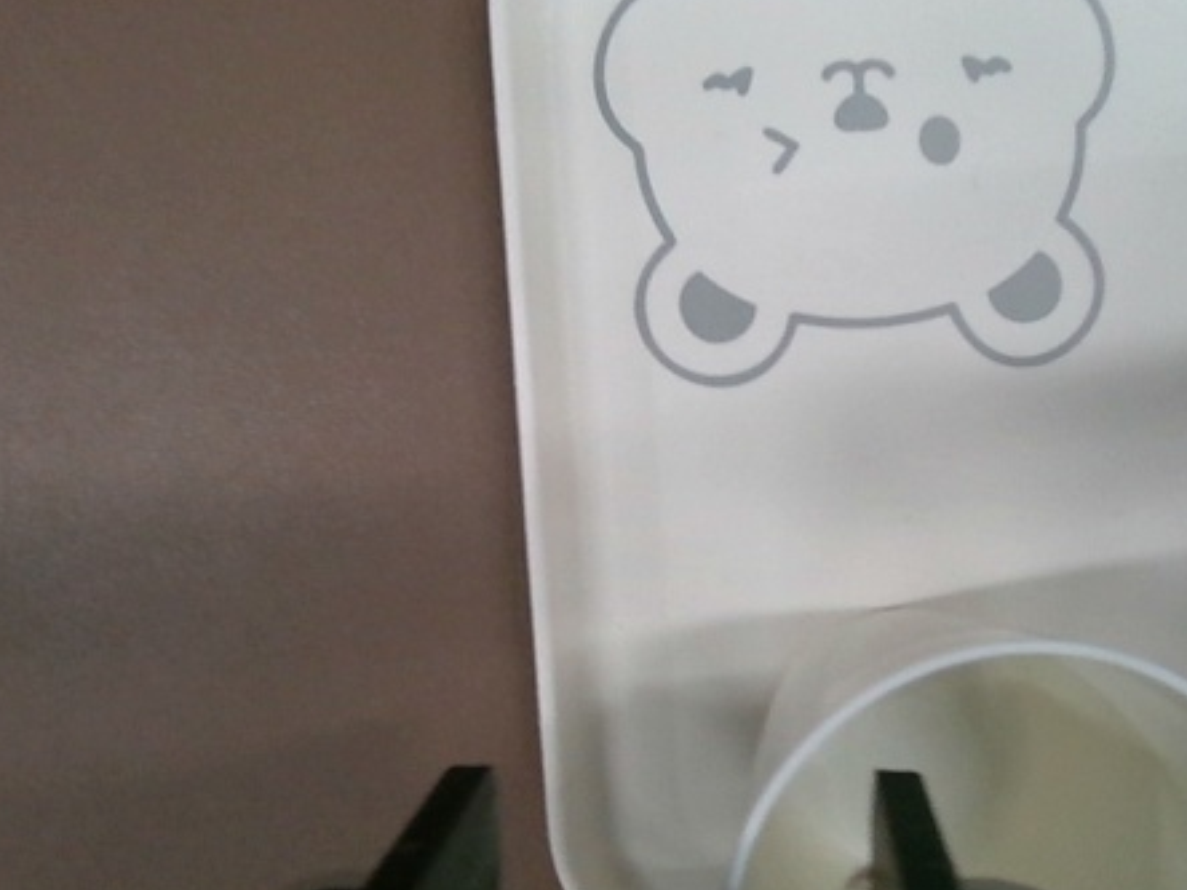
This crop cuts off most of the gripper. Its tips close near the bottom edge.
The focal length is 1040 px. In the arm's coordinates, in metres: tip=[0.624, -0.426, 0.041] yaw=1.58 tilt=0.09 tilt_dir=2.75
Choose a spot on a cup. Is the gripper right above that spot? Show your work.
Cup: at (1092, 779)
Where the gripper would land: (687, 772)
Offset right in the image ≈ 0.076 m
Offset up in the image ≈ 0.001 m
Image right, in the arm's axes = (cos(yaw), sin(yaw)) = (cos(1.58), sin(1.58)) = (-0.009, 1.000)
Image up, in the arm's axes = (-sin(yaw), cos(yaw)) = (-1.000, -0.009)
Move = offset right × image right + offset up × image up = 0.076 × (-0.009, 1.000) + 0.001 × (-1.000, -0.009) = (-0.002, 0.076) m
Goal = tip + move = (0.624, -0.426) + (-0.002, 0.076) = (0.622, -0.350) m
Length of the move = √((-0.002)² + 0.076²) = 0.076 m
Lined up (within 0.02 m)? 0.076 ≥ 0.02, so no
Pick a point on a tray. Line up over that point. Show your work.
Tray: at (966, 169)
Where the gripper would land: (687, 772)
Offset right in the image ≈ 0.058 m
Offset up in the image ≈ 0.120 m
Image right, in the arm's axes = (cos(yaw), sin(yaw)) = (cos(1.58), sin(1.58)) = (-0.009, 1.000)
Image up, in the arm's axes = (-sin(yaw), cos(yaw)) = (-1.000, -0.009)
Move = offset right × image right + offset up × image up = 0.058 × (-0.009, 1.000) + 0.120 × (-1.000, -0.009) = (-0.121, 0.057) m
Goal = tip + move = (0.624, -0.426) + (-0.121, 0.057) = (0.503, -0.369) m
Length of the move = √((-0.121)² + 0.057²) = 0.134 m
Lined up before the move (within 0.02 m)? 0.134 ≥ 0.02, so no
